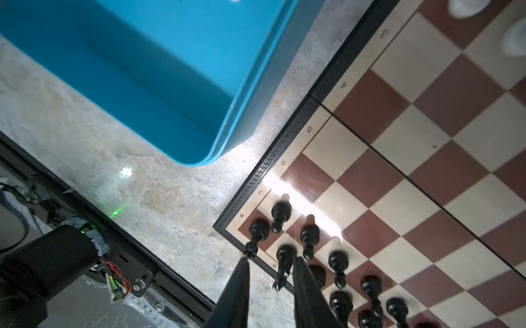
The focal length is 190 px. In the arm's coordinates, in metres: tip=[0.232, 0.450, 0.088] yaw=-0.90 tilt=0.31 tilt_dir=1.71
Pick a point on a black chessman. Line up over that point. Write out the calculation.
Black chessman: pixel (258, 229)
Where the gripper would land: (288, 204)
Error right in the image ≈ -0.024 m
Error up in the image ≈ -0.022 m
Image right, in the arm's axes = (cos(yaw), sin(yaw)) = (cos(-0.90), sin(-0.90)) = (0.622, -0.783)
Image up, in the arm's axes = (-sin(yaw), cos(yaw)) = (0.783, 0.622)
Move = error right × image right + error up × image up = -0.024 × (0.622, -0.783) + (-0.022) × (0.783, 0.622) = (-0.032, 0.005) m
Target = tip + move = (0.232, 0.450) + (-0.032, 0.005) = (0.200, 0.455) m
Length of the move = √((-0.032)² + 0.005²) = 0.032 m
Already lined up (within 0.02 m)? 0.032 ≥ 0.02, so no
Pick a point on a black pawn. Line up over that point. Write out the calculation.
Black pawn: pixel (338, 262)
Where the gripper would land: (288, 204)
Error right in the image ≈ 0.042 m
Error up in the image ≈ -0.041 m
Image right, in the arm's axes = (cos(yaw), sin(yaw)) = (cos(-0.90), sin(-0.90)) = (0.622, -0.783)
Image up, in the arm's axes = (-sin(yaw), cos(yaw)) = (0.783, 0.622)
Move = error right × image right + error up × image up = 0.042 × (0.622, -0.783) + (-0.041) × (0.783, 0.622) = (-0.006, -0.058) m
Target = tip + move = (0.232, 0.450) + (-0.006, -0.058) = (0.226, 0.392) m
Length of the move = √((-0.006)² + (-0.058)²) = 0.058 m
Already lined up (within 0.02 m)? 0.058 ≥ 0.02, so no
